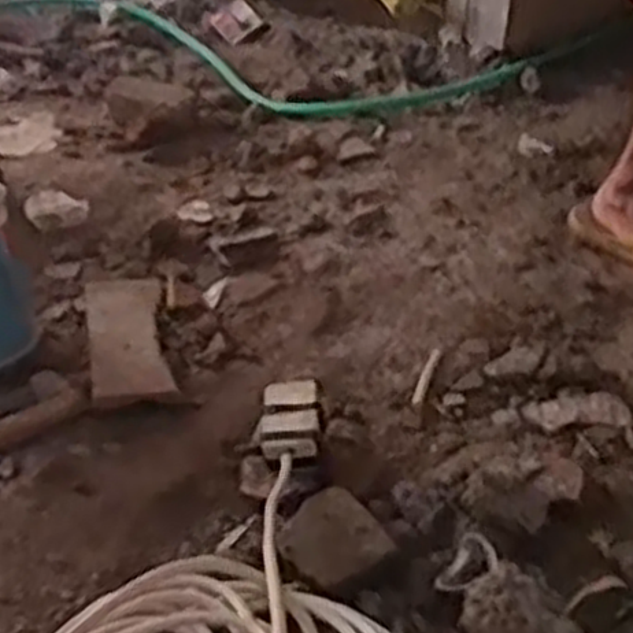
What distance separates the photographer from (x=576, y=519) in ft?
3.288

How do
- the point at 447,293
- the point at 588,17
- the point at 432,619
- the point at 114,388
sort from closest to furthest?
the point at 432,619, the point at 114,388, the point at 447,293, the point at 588,17

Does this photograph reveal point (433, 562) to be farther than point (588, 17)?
No

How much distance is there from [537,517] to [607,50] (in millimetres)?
1166

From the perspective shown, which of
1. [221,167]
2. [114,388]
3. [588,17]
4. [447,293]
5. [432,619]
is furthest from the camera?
[588,17]

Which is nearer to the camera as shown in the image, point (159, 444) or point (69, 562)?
point (69, 562)

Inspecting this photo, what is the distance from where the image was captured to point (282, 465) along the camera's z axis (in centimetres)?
102.4

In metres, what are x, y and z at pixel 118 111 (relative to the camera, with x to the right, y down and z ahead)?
(-0.343, -0.353, 1.853)

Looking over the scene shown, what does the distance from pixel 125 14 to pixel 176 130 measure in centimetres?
62.8

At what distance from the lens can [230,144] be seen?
5.774ft

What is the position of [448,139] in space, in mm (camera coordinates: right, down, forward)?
(218, -290, 1752)

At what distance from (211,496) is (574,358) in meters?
0.461

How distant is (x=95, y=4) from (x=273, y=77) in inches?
20.56

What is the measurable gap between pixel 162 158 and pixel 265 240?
1.182 feet

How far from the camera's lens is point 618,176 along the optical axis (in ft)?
4.684

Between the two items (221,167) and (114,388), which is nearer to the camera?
(114,388)

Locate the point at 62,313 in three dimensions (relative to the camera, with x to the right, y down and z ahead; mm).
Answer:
(-329, -3, 1370)

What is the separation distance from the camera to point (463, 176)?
165.7cm

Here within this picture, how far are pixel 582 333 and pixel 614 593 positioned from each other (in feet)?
1.338

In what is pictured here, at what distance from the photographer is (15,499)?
3.442 feet

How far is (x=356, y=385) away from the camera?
1.218m

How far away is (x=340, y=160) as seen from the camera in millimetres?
1733

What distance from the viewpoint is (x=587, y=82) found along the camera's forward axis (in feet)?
6.184
